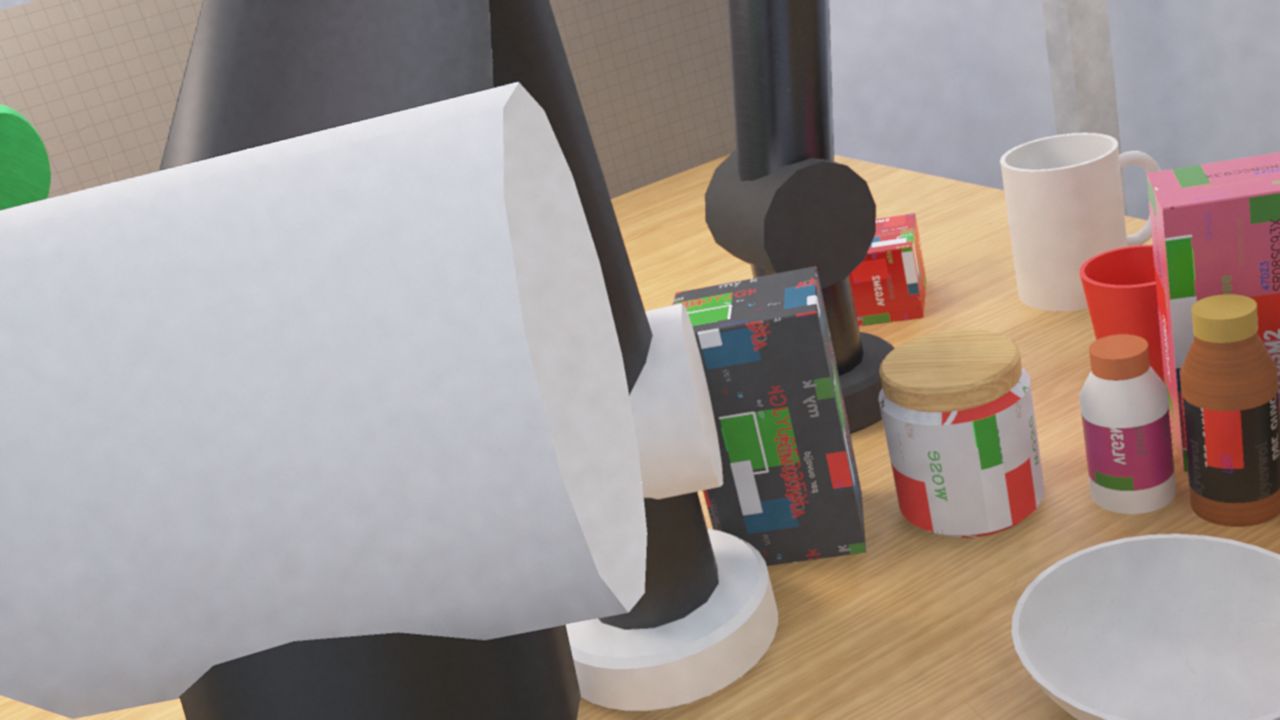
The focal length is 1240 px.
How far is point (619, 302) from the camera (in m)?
0.560
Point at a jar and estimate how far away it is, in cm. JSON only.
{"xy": [961, 433], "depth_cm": 67.2}
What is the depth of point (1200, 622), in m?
0.586
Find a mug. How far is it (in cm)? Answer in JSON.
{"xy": [1066, 212], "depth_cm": 90.6}
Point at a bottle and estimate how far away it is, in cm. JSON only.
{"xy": [1126, 428], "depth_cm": 66.7}
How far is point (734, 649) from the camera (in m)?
0.632
